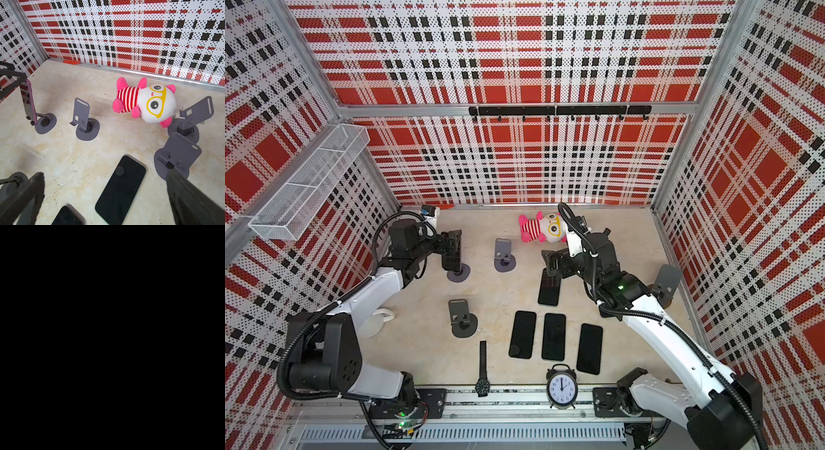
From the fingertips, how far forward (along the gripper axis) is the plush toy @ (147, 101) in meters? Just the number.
0.275

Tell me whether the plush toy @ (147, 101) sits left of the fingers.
no

